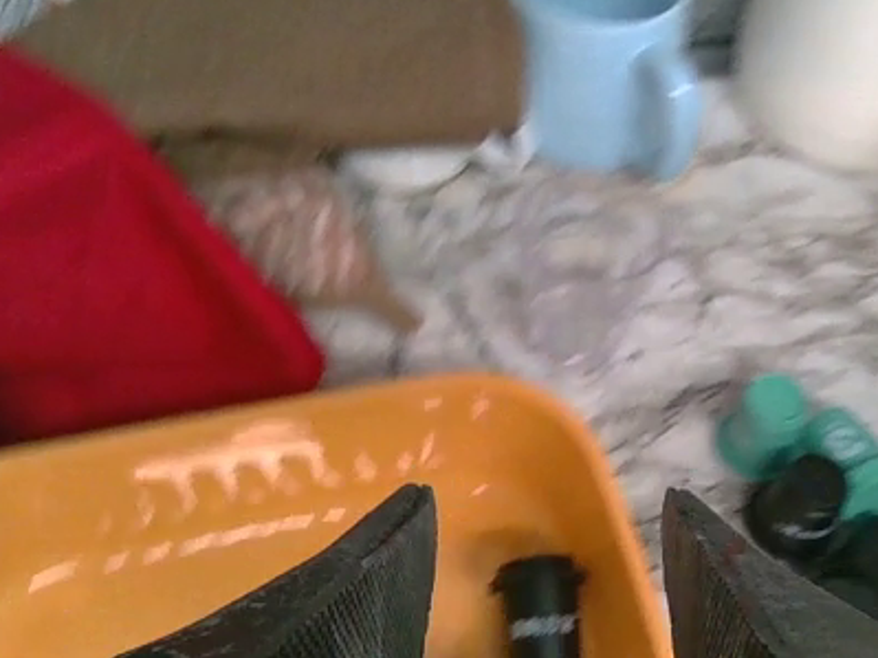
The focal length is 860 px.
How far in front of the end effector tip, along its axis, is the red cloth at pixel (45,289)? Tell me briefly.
Around 15.6 centimeters to go.

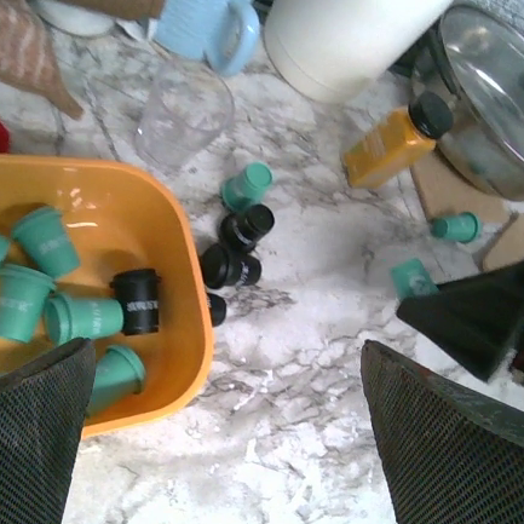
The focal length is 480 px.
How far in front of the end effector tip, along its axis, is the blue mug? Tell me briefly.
Around 35.1 centimeters to go.

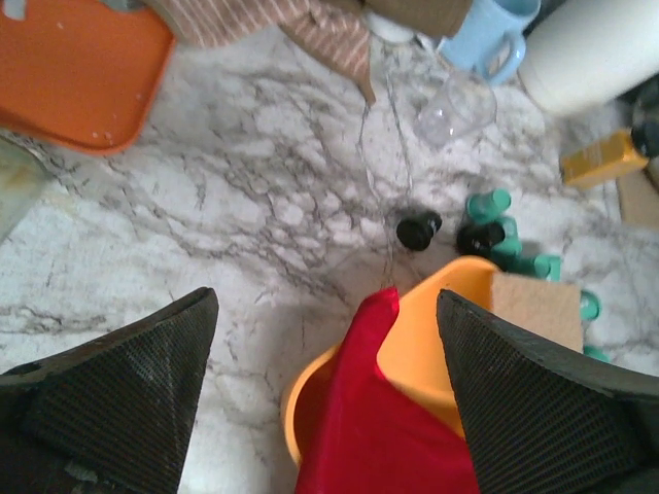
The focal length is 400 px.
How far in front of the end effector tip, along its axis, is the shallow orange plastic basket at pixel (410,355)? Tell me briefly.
Around 8.8 centimeters to go.

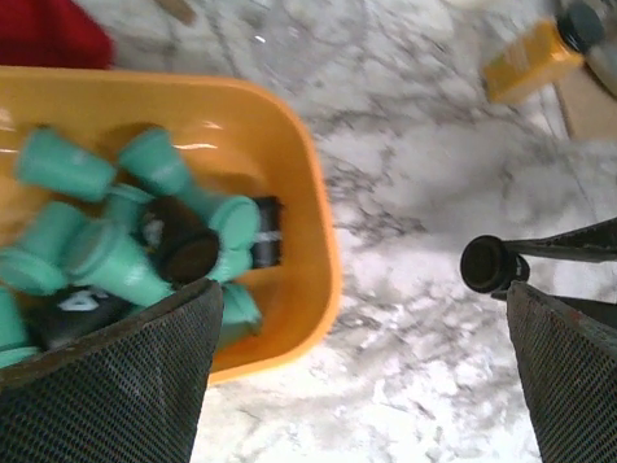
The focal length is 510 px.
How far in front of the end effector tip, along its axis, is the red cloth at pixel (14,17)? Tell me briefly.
Around 19.6 centimeters to go.

